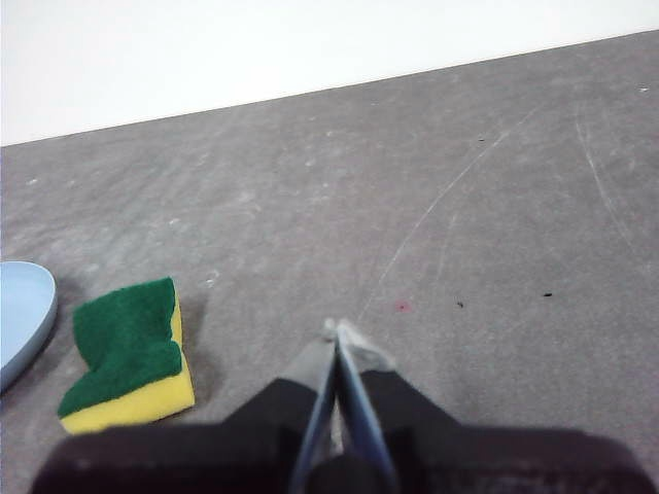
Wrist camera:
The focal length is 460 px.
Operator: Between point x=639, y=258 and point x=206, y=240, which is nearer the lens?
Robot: Point x=639, y=258
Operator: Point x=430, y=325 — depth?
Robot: Around 0.29m
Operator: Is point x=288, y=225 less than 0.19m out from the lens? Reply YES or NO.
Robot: NO
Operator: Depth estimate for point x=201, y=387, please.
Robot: Around 0.28m
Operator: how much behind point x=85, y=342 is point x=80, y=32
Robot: Around 0.44m
